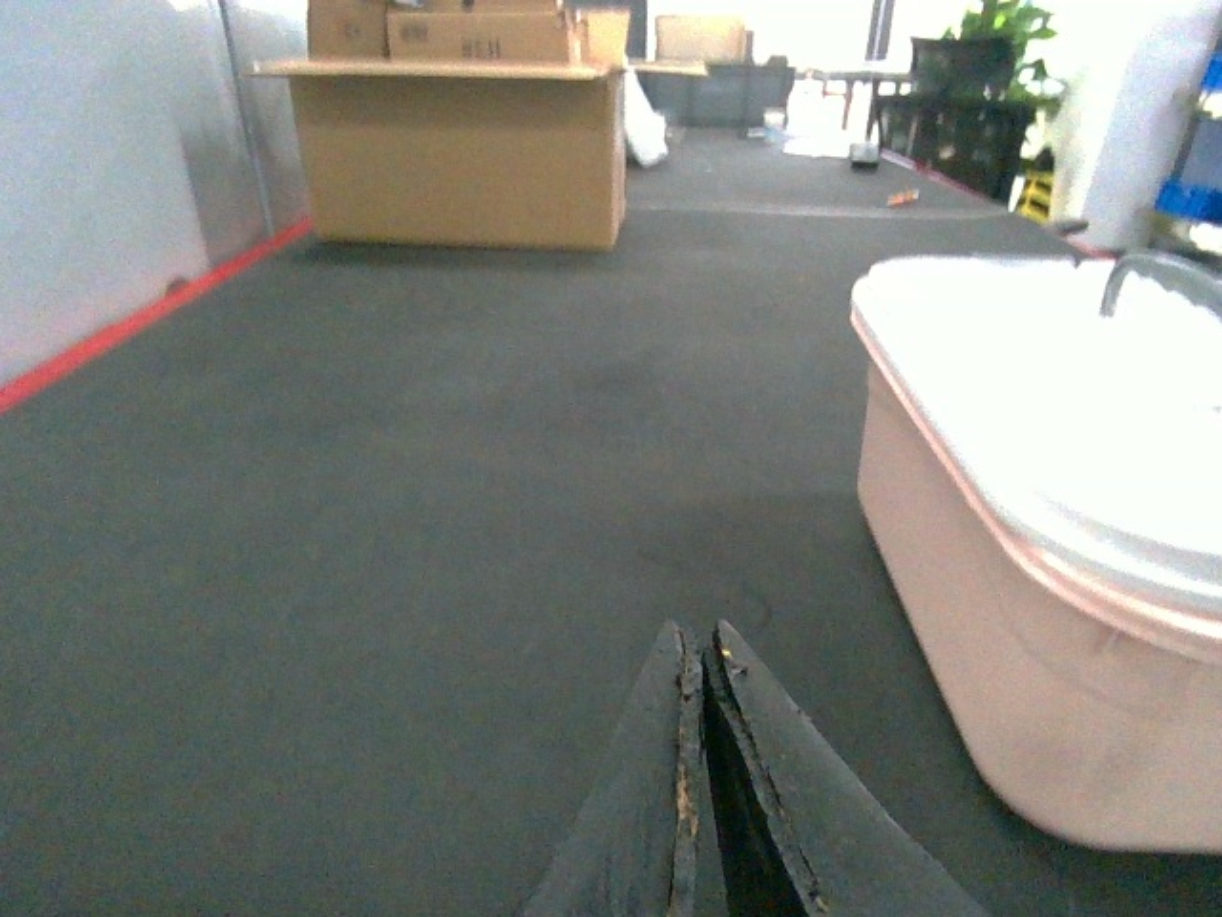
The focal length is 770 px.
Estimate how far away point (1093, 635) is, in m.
0.244
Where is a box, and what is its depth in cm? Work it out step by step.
Location: (422, 37)
Opposite edges: (388, 37), (579, 37)
Apparent span = 579 - 388 = 191 px
Actual span ≈ 27.0 cm
Distance from the camera = focal length * actual span / apparent span = 770 * 27.0 / 191 = 108.8 cm
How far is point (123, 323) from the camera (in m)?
0.888
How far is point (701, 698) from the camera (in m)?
0.085
